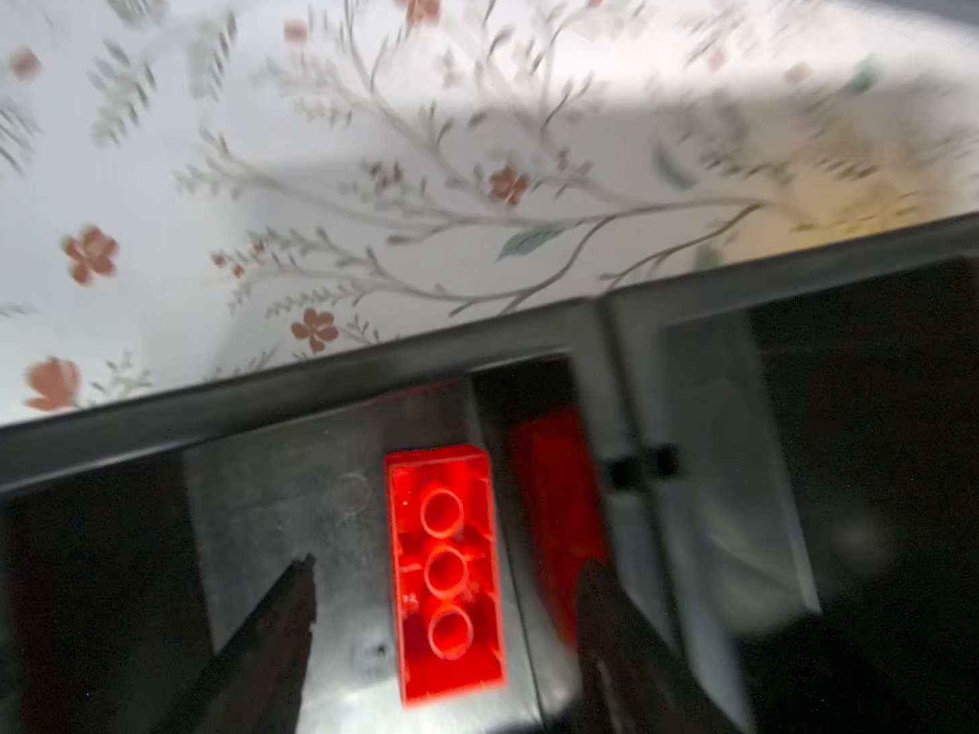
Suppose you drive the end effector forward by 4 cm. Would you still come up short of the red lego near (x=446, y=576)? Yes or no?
no

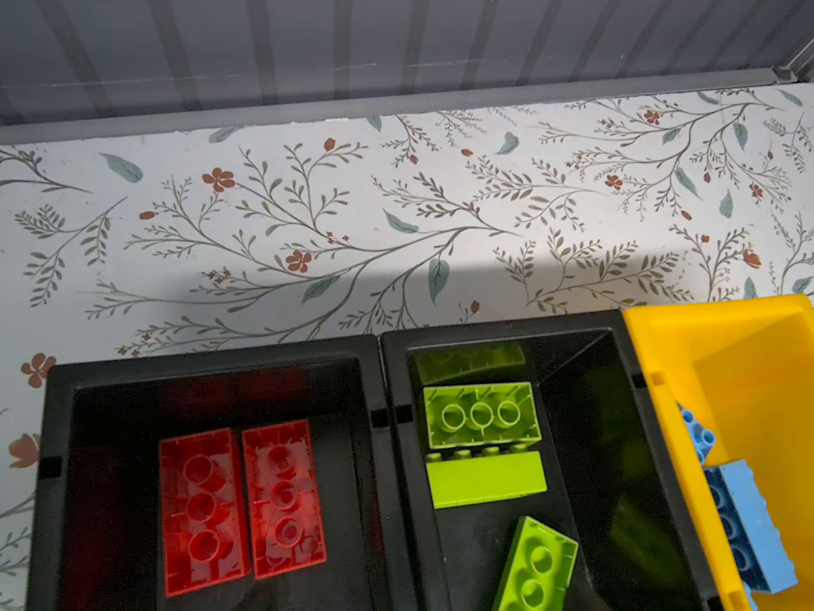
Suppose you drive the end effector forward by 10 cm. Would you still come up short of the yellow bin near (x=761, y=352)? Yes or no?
yes

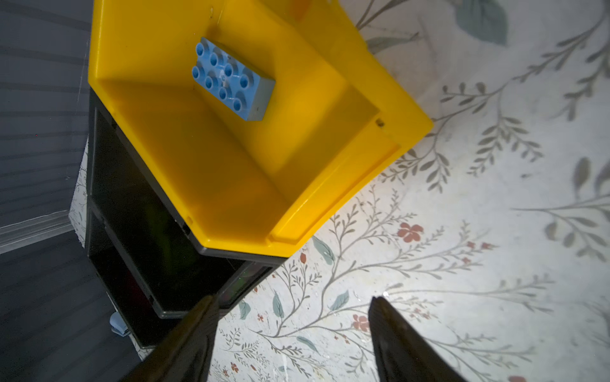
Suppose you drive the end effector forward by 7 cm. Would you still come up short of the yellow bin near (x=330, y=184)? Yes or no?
no

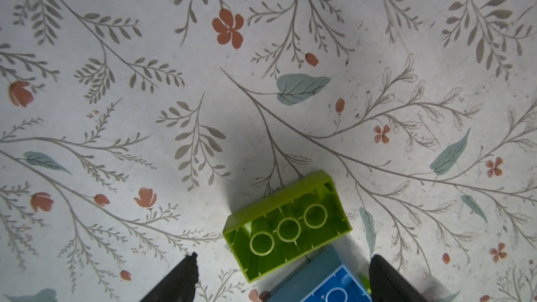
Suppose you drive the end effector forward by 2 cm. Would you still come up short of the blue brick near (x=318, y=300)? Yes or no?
no

